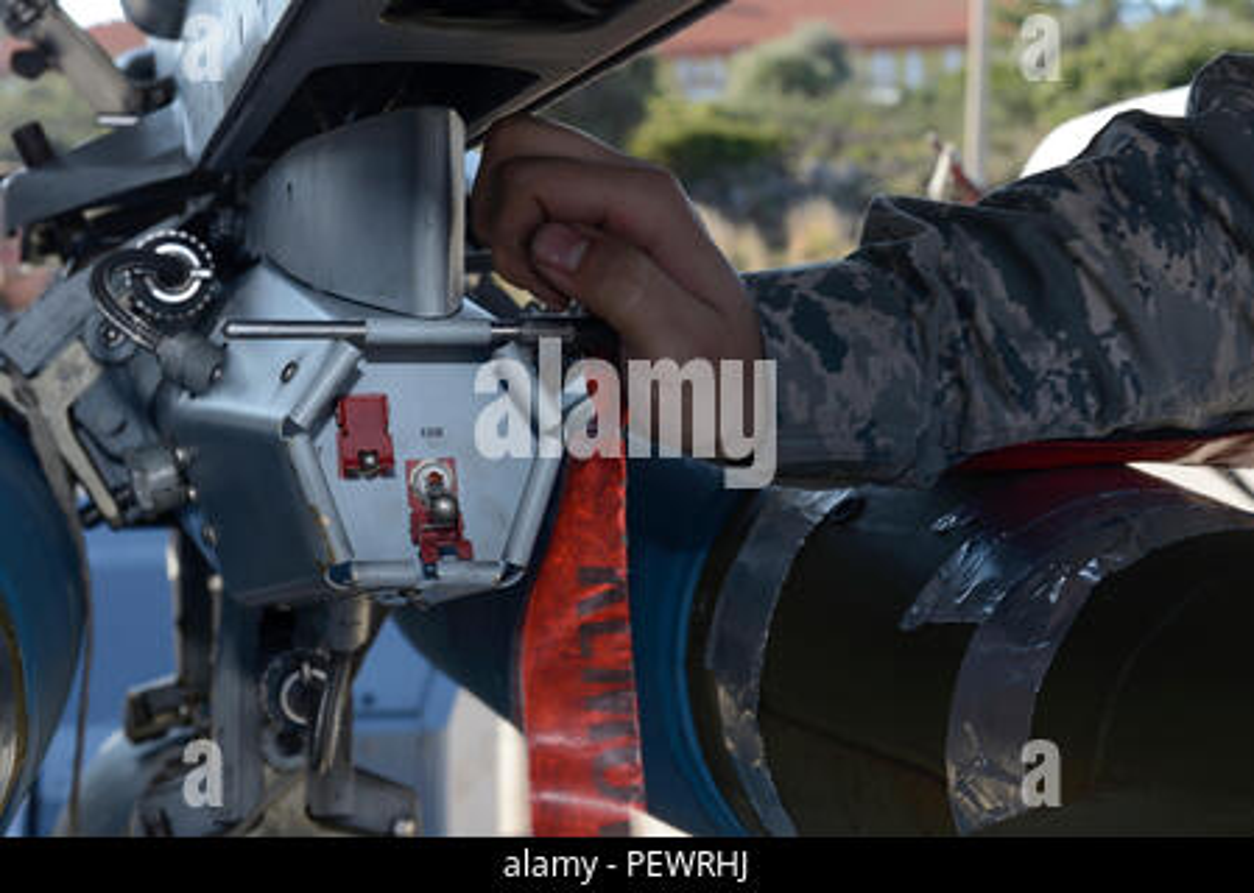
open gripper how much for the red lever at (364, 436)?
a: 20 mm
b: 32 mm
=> a
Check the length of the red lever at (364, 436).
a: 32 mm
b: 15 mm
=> a
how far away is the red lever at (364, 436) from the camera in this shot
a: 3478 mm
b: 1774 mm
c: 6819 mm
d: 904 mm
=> d
